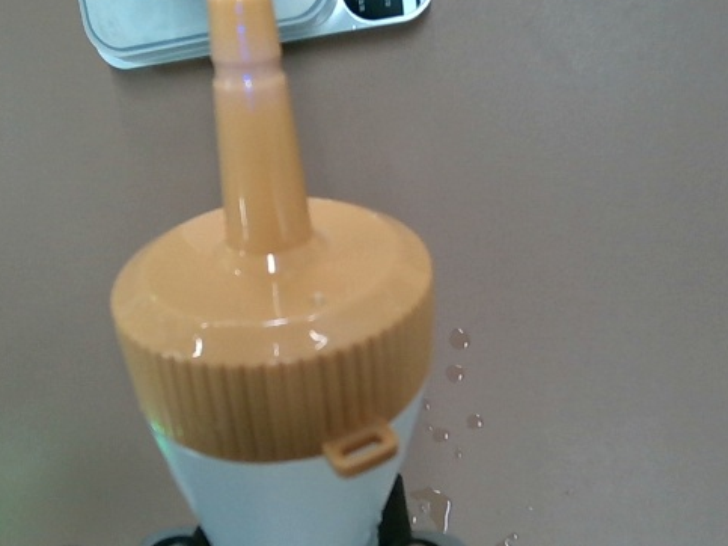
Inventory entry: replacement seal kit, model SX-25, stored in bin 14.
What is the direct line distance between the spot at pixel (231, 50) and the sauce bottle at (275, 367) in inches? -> 12 inches
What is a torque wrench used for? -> It is used to tighten a bolt or nut to a set torque.
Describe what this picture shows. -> A white bottle with a ribbed, yellow-orange cap and a long nozzle is seen close up over a grey-brown surface with some drops of liquid on it, and part of a pale device is at the top edge.
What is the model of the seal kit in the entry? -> SX-25
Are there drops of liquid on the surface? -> Yes, there are.
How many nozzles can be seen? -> There is one nozzle.
